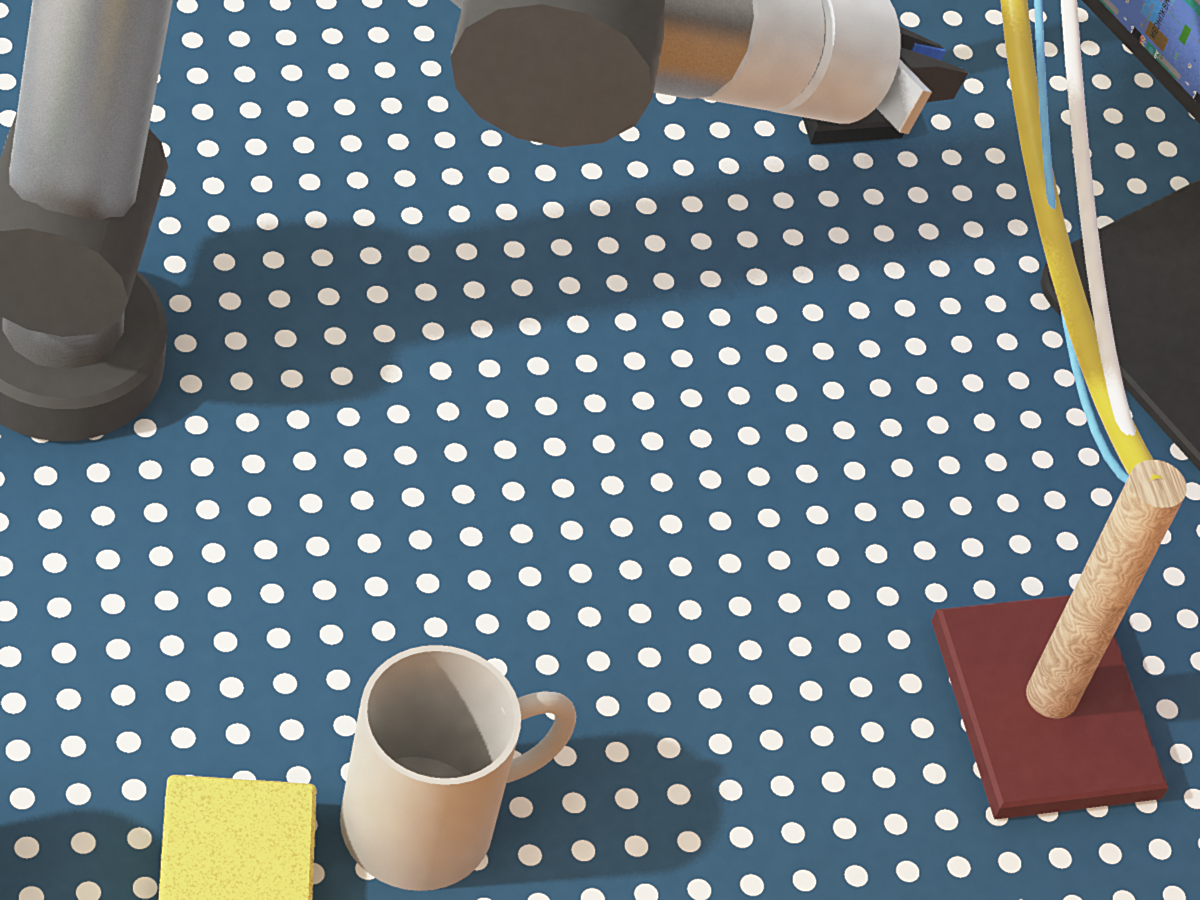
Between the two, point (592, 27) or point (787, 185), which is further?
point (787, 185)

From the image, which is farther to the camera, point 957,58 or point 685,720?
point 957,58

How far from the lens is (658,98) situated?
1877 millimetres

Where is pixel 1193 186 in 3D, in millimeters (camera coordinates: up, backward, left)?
(147, -1887, -330)

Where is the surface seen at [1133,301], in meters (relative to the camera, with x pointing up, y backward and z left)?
(0.080, -1.831, -0.288)

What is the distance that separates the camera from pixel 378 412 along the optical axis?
1724 millimetres

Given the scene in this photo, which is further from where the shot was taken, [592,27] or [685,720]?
[685,720]

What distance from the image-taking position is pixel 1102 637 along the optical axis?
1.602m

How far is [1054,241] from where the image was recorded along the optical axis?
1.605m

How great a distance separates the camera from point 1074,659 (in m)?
1.618

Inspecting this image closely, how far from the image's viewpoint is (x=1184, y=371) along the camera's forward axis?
5.932 ft

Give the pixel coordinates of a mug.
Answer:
(438,737)

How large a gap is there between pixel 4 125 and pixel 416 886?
0.495m

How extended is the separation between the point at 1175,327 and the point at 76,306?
600 mm

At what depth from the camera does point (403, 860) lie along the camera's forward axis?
1547mm

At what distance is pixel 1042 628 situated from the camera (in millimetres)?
1691

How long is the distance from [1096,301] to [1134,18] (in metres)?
0.292

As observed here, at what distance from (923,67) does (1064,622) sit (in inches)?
12.78
